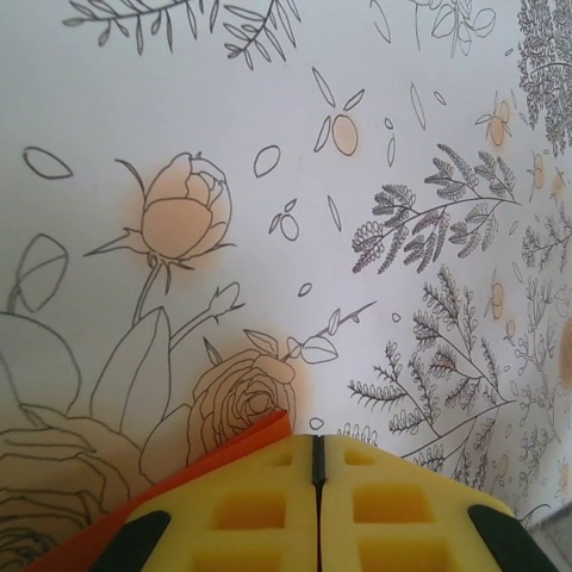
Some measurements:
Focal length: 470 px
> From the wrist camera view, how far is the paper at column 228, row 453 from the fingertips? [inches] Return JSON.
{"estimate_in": 0.8}
